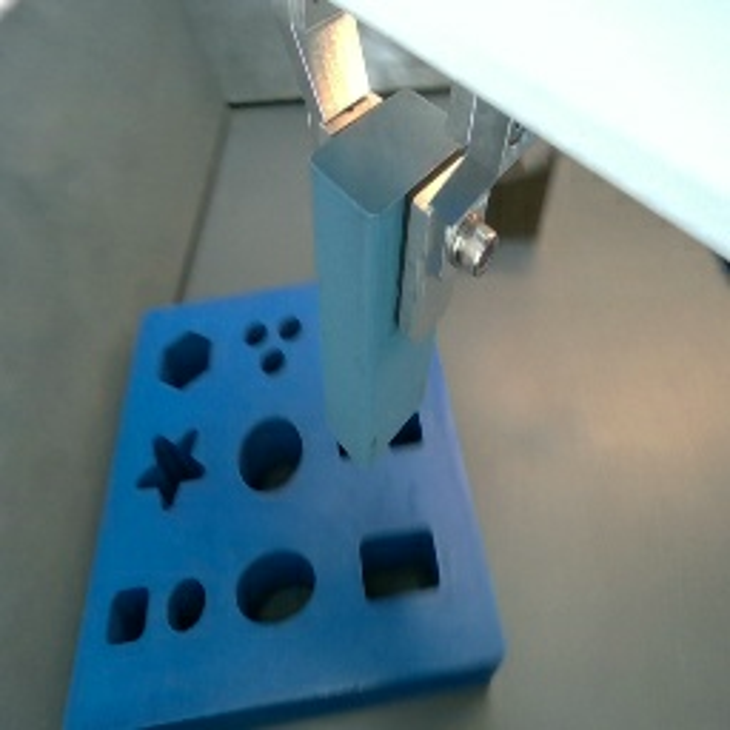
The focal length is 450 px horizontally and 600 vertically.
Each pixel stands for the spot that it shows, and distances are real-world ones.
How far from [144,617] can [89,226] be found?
0.863ft

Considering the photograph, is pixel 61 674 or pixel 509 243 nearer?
pixel 61 674

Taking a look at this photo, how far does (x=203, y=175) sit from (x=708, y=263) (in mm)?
544

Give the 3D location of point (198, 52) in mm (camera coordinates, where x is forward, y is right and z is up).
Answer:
(596, -213, 319)

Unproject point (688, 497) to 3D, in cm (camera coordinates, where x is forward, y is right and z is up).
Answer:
(31.5, 23.7, -6.9)

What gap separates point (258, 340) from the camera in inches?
14.12

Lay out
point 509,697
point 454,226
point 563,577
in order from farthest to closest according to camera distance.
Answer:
point 563,577, point 509,697, point 454,226

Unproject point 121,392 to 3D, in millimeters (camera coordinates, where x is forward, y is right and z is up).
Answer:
(371, -196, -15)

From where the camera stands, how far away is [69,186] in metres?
0.389

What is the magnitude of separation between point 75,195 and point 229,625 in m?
0.319

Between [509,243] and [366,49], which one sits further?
[366,49]

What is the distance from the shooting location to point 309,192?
51.6 centimetres

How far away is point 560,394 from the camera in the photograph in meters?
0.362

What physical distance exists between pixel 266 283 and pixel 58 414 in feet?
0.655

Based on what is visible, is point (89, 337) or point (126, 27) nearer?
point (89, 337)

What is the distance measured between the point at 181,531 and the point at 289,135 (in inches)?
16.86

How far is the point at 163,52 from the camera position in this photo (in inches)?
21.20

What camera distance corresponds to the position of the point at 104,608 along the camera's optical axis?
25.4cm

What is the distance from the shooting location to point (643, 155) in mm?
67

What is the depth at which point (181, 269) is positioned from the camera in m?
0.467

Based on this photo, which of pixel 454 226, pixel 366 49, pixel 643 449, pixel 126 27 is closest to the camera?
pixel 454 226

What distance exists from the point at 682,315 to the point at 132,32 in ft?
1.994

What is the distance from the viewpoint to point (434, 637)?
23.7 centimetres
